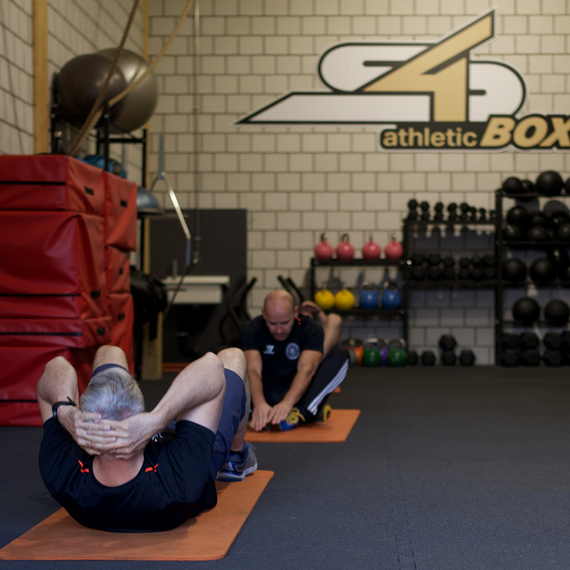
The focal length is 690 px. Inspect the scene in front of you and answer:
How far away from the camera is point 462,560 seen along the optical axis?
80.5 inches

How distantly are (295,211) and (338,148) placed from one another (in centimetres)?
89

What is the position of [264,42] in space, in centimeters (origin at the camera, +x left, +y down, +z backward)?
(24, -282, -798)

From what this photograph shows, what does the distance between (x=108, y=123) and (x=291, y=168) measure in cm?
306

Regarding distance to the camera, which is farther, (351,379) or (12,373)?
(351,379)

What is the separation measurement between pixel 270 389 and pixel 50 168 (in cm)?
187

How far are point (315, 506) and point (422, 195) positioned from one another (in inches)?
232

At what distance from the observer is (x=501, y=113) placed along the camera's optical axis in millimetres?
7926

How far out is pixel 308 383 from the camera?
398 centimetres

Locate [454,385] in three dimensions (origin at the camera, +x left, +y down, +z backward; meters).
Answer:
(-1.53, 0.91, -6.19)

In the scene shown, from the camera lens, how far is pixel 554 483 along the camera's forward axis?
9.62 ft

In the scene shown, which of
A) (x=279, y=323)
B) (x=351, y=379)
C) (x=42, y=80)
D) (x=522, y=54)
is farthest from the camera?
(x=522, y=54)

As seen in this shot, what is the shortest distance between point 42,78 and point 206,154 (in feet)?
9.61

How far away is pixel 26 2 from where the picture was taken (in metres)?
5.13

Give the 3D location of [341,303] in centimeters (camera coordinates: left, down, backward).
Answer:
(-63, 21, -762)

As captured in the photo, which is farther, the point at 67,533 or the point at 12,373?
the point at 12,373

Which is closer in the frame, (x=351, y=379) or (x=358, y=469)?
(x=358, y=469)

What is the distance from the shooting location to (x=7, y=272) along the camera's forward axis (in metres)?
4.06

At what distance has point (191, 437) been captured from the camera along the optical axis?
2143mm

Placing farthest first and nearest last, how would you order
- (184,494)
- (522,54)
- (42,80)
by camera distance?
(522,54) > (42,80) > (184,494)

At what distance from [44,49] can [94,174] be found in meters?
1.51

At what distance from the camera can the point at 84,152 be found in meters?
6.16

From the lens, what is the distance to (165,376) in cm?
693
